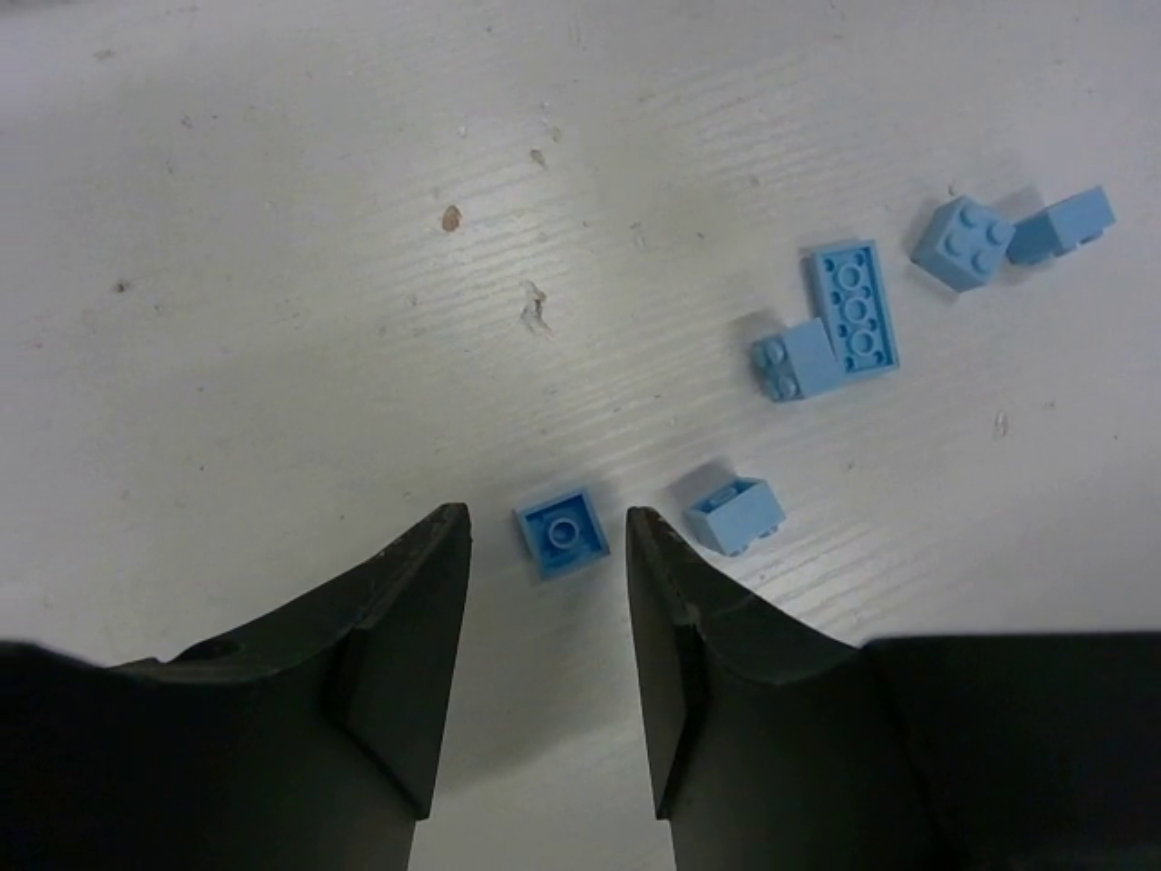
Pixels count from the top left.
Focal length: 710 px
How wide do my fingers need to spread to hold the light blue brick at (962,249)?
19 millimeters
Let me know the depth of the light blue brick at (962,249).
169 millimeters
